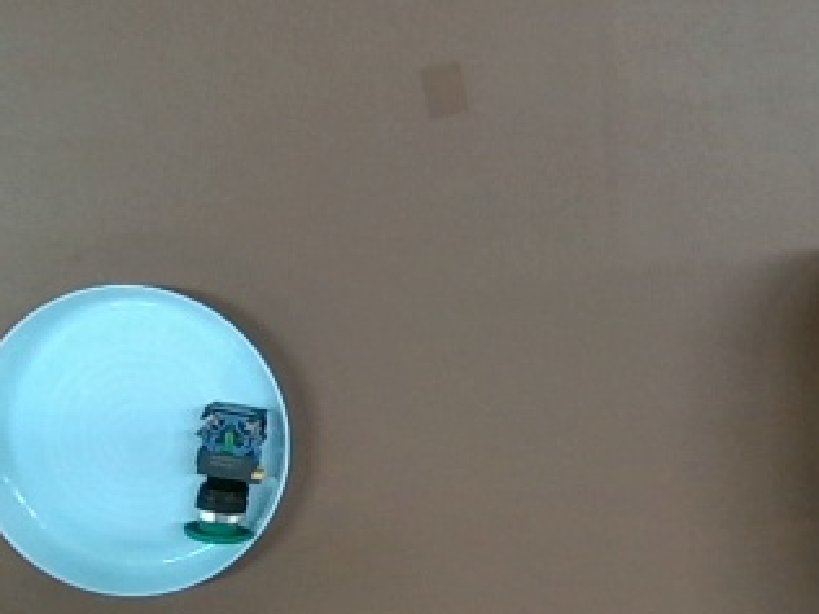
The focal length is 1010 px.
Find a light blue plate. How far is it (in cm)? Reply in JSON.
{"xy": [89, 397], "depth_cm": 59.3}
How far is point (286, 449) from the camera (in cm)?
58.4
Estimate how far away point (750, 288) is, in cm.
60.9
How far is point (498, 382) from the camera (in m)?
0.607
